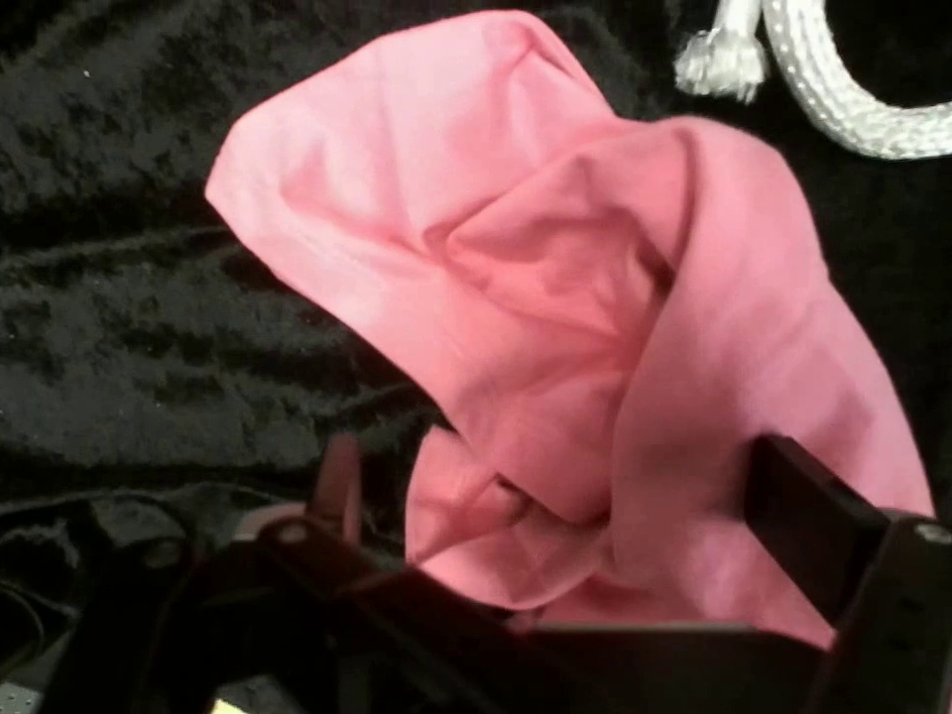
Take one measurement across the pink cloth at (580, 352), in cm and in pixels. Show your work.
Actual size ≈ 11.8 cm
Edges: (425, 440), (811, 224)
Size in the image = √((811 - 425)² + (440 - 224)²) = 442 px
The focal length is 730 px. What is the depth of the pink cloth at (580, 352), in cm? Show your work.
Depth = focal length · actual size / size in the image = 730 · 11.8 / 442 = 19.5 cm
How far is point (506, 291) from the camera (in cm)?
20.2
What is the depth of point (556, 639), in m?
0.09
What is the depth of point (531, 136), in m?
0.20
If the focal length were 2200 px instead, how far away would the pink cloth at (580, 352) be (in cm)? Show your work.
Depth = focal length · actual size / size in the image = 2200 · 11.8 / 442 = 58.7 cm
